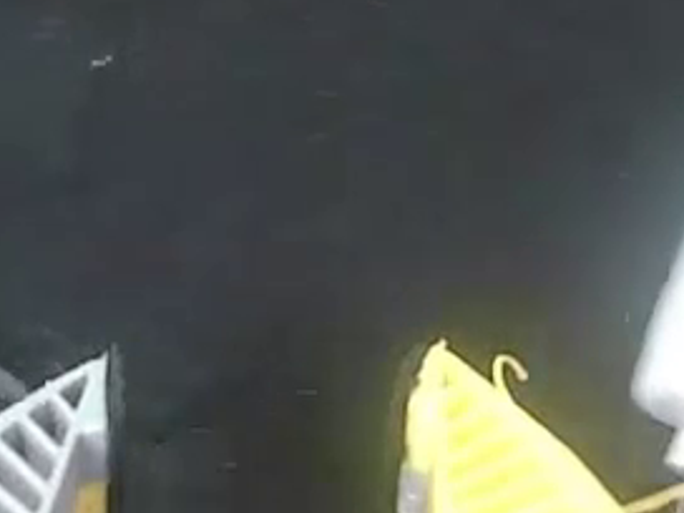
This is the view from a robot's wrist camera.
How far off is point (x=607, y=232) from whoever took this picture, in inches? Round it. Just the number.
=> 8
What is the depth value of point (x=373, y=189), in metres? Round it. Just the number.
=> 0.19
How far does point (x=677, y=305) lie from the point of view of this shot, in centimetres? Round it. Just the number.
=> 19
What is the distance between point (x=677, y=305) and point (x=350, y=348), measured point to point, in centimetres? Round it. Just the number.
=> 5
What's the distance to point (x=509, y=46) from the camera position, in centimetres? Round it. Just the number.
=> 21
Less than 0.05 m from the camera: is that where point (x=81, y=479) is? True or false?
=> false
